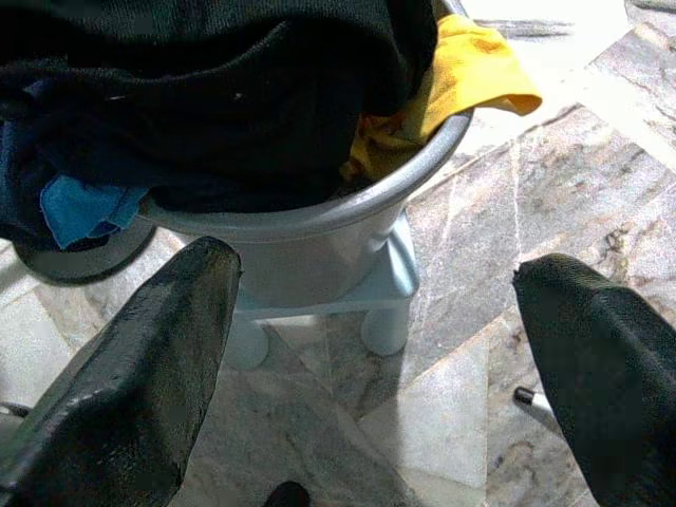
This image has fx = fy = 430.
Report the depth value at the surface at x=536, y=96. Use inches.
Around 11.4in.
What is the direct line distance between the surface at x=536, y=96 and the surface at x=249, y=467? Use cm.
Around 70.1cm.
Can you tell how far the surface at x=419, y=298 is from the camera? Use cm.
Around 84.6cm.
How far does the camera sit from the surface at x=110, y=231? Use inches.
Around 9.8in.
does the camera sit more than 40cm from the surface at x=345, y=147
No.
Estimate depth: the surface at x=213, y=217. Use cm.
Around 25.5cm.
